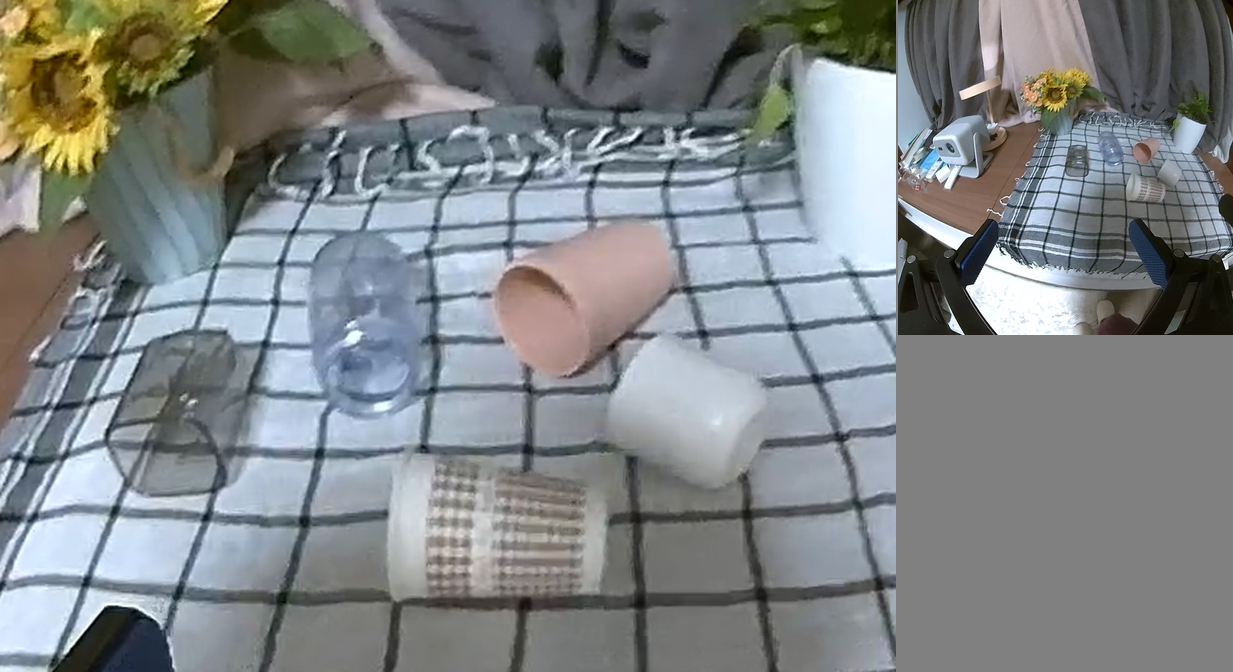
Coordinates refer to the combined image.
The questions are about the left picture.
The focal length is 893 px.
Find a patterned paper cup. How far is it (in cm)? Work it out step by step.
Position in the image: (494, 529)
Endpoints: (385, 528), (609, 528)
Apparent size = 609 - 385 = 224 px
True size: about 9.6 cm
Depth = focal length * true size / apparent size = 893 * 9.6 / 224 = 38.3 cm
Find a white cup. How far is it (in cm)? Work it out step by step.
Position in the image: (690, 408)
Endpoints: (618, 381), (758, 447)
Apparent size = sqrt((758 - 618)^2 + (447 - 381)^2) = 155 px
True size: about 7.7 cm
Depth = focal length * true size / apparent size = 893 * 7.7 / 155 = 44.4 cm
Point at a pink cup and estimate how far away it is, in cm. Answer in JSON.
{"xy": [586, 294], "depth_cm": 50.2}
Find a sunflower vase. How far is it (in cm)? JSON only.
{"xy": [129, 89], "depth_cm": 50.4}
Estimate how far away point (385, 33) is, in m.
0.756
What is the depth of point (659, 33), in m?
0.667
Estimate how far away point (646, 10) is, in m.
0.653
